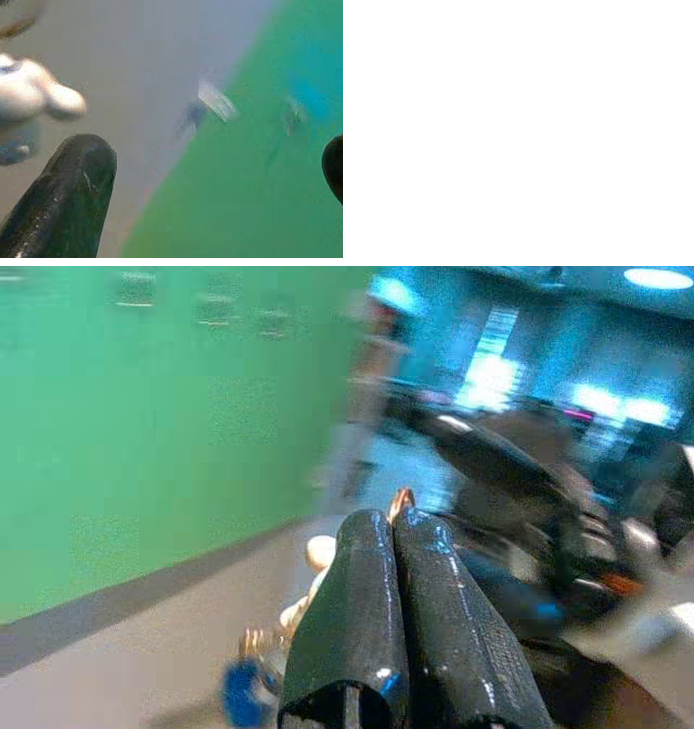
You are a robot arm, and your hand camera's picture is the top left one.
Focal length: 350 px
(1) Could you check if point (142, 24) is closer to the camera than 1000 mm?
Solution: yes
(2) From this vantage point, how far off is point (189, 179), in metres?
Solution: approximately 0.431 m
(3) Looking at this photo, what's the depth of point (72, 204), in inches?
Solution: approximately 2.8 in
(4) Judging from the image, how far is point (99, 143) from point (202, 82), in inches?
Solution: approximately 14.0 in
